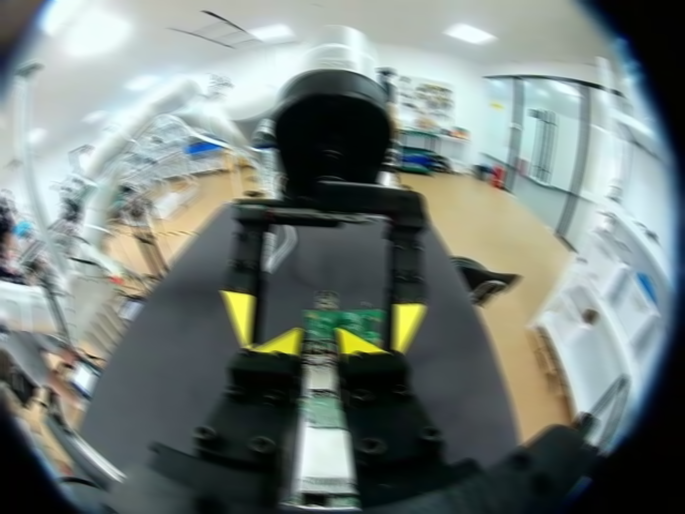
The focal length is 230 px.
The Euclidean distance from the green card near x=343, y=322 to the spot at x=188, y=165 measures 471 cm.
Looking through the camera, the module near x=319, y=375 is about 11 cm away.
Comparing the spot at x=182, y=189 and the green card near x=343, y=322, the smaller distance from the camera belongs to the green card near x=343, y=322.
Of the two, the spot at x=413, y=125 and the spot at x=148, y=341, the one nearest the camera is the spot at x=148, y=341.
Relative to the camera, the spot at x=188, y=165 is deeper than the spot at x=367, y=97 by 352 cm.
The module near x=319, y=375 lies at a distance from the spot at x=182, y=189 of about 368 cm.
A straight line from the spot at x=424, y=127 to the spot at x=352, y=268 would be 381 cm long.
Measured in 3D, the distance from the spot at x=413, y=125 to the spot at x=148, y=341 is 407 cm.
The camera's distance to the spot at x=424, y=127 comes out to 320 cm.
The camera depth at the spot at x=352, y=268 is 45 cm.
